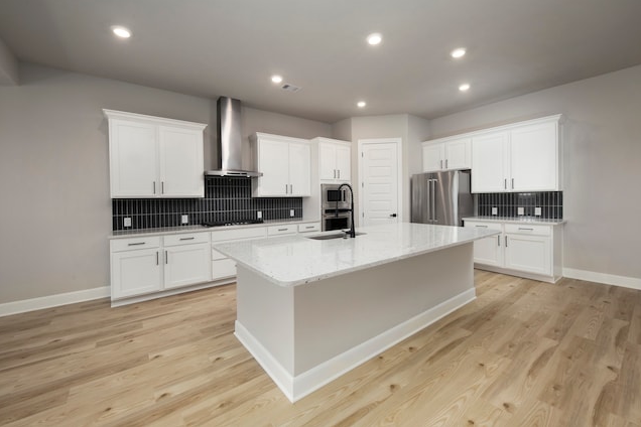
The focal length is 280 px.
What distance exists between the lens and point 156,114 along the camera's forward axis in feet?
12.6

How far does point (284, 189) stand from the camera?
15.4 ft

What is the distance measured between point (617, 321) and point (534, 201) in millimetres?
2140

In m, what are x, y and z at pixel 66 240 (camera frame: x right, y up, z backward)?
(-3.04, -0.32, -3.30)

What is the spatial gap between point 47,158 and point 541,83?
6.39 metres

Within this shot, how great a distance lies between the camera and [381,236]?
2.61m

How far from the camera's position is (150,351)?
223 centimetres

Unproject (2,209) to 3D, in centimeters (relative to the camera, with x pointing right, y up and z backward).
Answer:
(-346, 4, -300)

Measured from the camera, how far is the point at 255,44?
2797mm

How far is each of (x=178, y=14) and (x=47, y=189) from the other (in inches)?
101

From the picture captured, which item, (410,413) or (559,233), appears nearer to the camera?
(410,413)

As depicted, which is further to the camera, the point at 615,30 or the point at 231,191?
the point at 231,191

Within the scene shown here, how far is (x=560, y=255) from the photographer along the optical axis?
13.0 feet

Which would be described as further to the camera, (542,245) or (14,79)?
(542,245)

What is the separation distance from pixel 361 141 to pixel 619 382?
437 centimetres

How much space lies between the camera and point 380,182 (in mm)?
5217

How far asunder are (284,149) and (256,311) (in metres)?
3.13

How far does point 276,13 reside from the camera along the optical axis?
2.34m

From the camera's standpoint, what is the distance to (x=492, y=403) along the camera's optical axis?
163 centimetres

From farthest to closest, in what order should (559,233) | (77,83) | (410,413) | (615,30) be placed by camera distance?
1. (559,233)
2. (77,83)
3. (615,30)
4. (410,413)

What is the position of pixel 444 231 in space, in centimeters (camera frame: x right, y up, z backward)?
(130, -18, -288)

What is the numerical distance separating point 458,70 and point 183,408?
4.26 metres

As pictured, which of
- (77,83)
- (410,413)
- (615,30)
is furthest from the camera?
(77,83)
